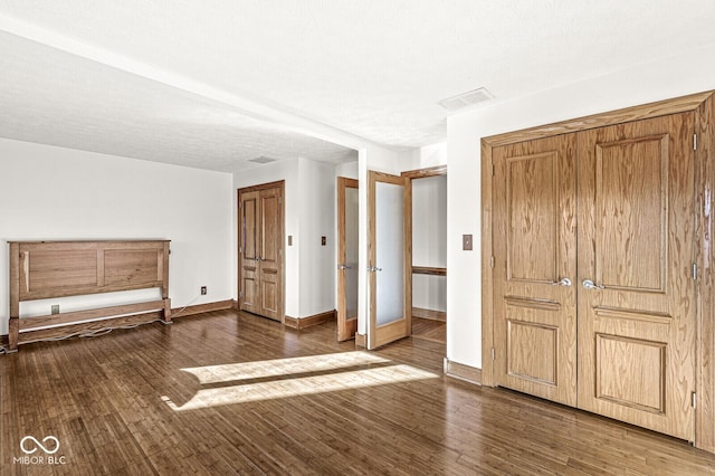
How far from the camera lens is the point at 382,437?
227cm

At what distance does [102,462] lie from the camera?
202cm

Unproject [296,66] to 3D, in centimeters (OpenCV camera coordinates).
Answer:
(-41, -115, 233)

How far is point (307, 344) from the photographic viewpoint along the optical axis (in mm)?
4238

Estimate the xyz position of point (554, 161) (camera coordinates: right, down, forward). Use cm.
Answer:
(153, -59, 269)

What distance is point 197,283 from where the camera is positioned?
231 inches

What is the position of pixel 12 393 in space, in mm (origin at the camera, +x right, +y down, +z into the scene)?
(-2823, 1277, 2850)

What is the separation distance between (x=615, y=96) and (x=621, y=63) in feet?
0.71

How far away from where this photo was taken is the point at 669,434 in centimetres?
223

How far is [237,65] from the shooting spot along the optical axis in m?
2.30

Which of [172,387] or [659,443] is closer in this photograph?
[659,443]

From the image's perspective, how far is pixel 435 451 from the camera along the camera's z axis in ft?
6.93

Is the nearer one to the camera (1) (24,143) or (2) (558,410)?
(2) (558,410)

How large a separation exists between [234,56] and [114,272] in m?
3.98

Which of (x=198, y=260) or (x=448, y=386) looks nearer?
(x=448, y=386)

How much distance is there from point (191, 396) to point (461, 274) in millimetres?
2534

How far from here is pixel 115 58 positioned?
215cm

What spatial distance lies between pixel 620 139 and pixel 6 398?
16.5 ft

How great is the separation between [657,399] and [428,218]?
3703mm

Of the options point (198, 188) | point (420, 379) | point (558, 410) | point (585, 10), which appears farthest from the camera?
point (198, 188)

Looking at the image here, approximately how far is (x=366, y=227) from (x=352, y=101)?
1534 millimetres

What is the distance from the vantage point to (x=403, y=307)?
15.0 ft

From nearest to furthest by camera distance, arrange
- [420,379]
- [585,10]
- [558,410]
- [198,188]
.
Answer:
1. [585,10]
2. [558,410]
3. [420,379]
4. [198,188]
